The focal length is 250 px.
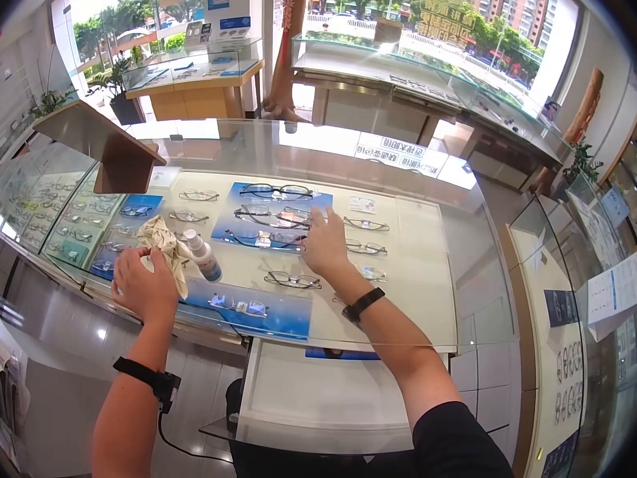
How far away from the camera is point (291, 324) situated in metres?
0.51

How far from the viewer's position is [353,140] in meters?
2.73

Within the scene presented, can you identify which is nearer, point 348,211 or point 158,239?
point 158,239

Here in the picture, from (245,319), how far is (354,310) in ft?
0.80

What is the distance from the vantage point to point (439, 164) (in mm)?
2749

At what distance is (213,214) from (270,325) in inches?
15.03

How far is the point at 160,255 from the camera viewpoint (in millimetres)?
328

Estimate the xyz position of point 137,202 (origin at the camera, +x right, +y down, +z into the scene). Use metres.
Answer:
(-0.606, -0.128, 0.654)

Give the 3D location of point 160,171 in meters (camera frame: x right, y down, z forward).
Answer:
(-0.572, -0.253, 0.736)

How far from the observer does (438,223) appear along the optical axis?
2.475 feet

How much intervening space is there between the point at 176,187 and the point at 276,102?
5.373 feet

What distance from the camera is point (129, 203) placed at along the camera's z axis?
651 mm

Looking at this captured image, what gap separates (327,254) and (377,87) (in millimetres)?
1657

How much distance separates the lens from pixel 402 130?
6.053 feet

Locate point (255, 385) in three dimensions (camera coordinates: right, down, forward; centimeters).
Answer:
(-14.7, 34.9, 49.3)

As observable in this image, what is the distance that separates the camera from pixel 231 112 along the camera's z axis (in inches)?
65.27

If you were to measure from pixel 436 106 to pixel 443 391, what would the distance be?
6.307 feet

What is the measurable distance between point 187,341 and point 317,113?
1927 mm

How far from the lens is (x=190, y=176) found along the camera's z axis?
741 millimetres
